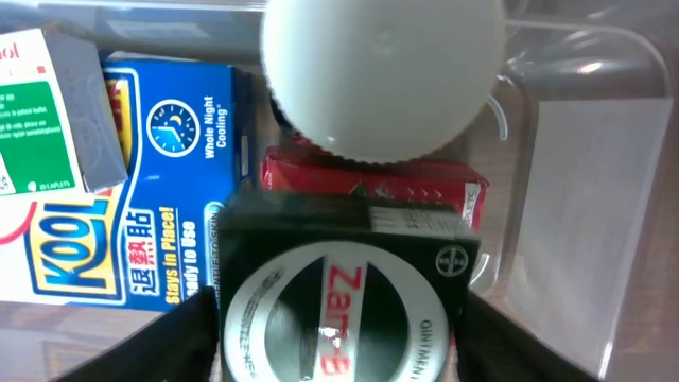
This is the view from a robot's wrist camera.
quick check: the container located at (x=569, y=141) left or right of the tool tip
Right
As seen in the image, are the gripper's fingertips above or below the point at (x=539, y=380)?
Above
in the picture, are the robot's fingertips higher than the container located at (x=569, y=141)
No
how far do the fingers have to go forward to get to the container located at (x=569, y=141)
6.8 centimeters
